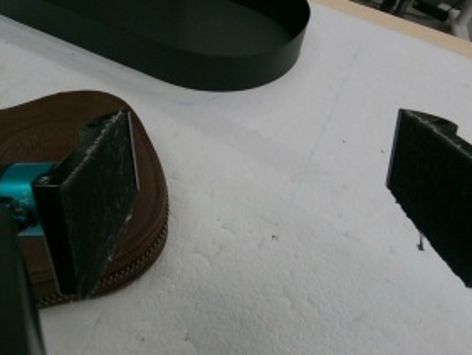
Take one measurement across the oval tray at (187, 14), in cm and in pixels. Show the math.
Physical size ≈ 22.3 cm
Edge pixels: (19, 21), (306, 21)
Size in the image = 306 - 19 = 287 px
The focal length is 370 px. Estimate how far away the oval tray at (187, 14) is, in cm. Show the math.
Distance = focal length * physical size / size in the image = 370 * 22.3 / 287 = 28.7 cm
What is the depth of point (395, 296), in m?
0.17
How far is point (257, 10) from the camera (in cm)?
33.2
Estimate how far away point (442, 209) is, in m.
0.09
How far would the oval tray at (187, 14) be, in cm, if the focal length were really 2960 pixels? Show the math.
Distance = focal length * physical size / size in the image = 2960 * 22.3 / 287 = 230.0 cm
